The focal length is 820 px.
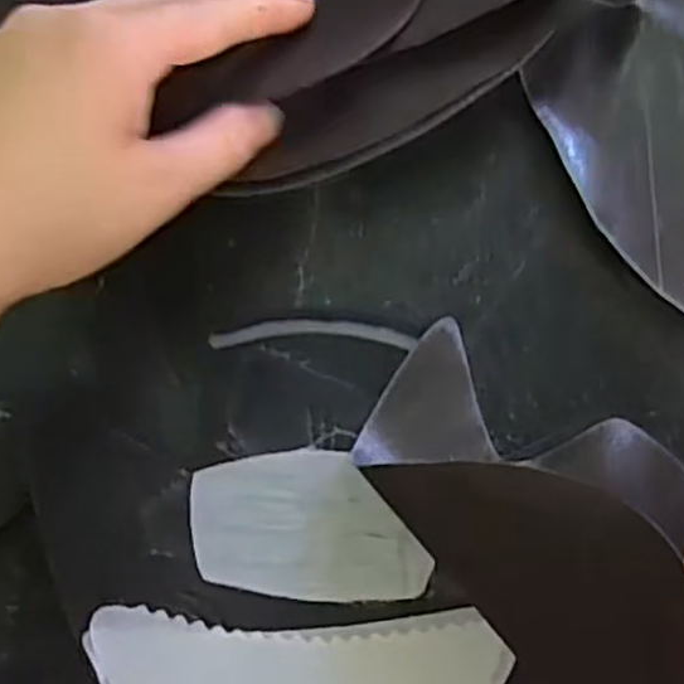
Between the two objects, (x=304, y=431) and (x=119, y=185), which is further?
(x=304, y=431)

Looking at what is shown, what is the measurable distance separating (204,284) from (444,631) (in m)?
0.16

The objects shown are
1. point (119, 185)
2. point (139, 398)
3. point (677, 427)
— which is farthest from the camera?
point (139, 398)

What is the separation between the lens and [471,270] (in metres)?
0.32

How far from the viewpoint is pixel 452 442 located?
303mm

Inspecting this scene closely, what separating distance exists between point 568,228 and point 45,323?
0.660 feet

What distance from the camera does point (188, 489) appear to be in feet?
1.03

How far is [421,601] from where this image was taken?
0.30 metres

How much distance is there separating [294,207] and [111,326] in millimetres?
82

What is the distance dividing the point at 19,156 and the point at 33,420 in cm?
12.0

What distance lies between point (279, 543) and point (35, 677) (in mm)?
102

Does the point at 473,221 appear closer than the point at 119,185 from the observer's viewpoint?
No

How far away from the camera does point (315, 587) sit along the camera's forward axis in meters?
0.31

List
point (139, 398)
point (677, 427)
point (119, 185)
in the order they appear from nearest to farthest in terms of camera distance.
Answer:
point (119, 185)
point (677, 427)
point (139, 398)

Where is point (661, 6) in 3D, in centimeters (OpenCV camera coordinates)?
(12.5, -13.1, 31.3)

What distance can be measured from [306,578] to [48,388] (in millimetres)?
120

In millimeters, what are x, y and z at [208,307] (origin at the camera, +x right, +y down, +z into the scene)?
(-48, -12, 325)

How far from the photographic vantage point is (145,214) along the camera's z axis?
0.26m

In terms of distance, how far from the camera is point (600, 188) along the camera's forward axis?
304mm

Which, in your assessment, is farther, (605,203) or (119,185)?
(605,203)

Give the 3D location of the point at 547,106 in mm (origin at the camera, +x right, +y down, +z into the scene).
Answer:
(81, -92, 318)

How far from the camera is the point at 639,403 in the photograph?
0.30m

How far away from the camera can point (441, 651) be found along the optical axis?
0.30 metres
